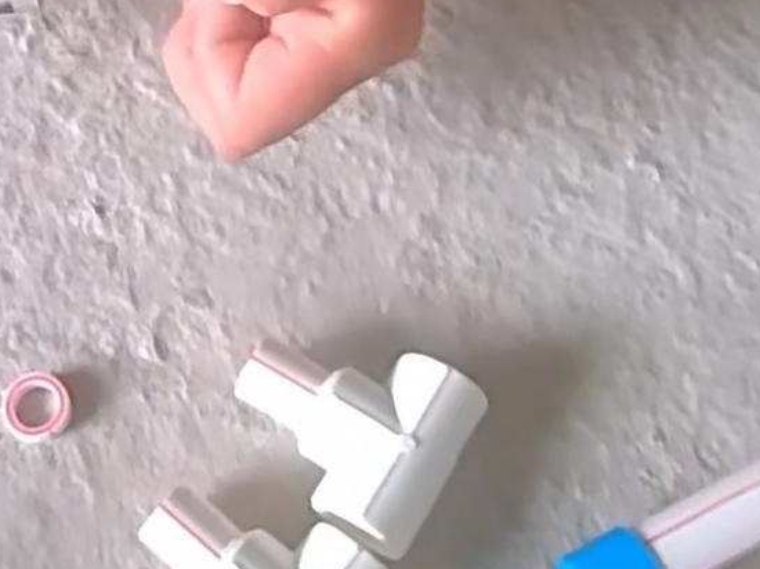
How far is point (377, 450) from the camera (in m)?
0.314
